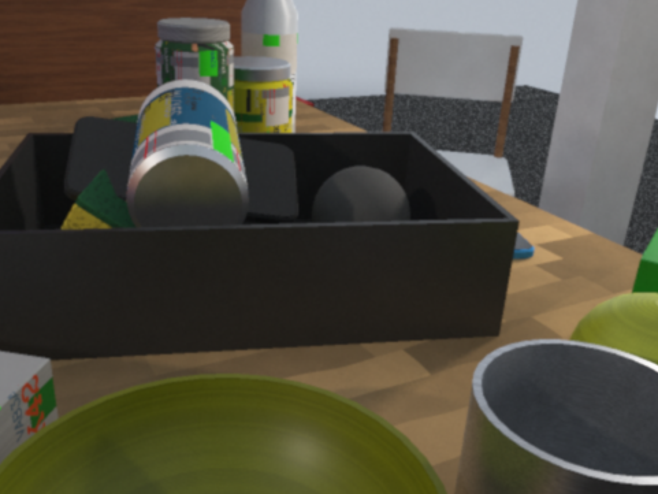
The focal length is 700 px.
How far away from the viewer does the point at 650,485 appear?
20.0 centimetres

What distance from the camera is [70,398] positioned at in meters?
0.344

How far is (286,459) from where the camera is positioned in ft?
0.924

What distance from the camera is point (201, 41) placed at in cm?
59.2

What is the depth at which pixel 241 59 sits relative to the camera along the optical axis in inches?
27.83

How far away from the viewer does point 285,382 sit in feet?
0.935

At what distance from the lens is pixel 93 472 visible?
26.1 cm

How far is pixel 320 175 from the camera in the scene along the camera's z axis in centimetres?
57.0

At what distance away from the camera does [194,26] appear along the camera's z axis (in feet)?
1.925
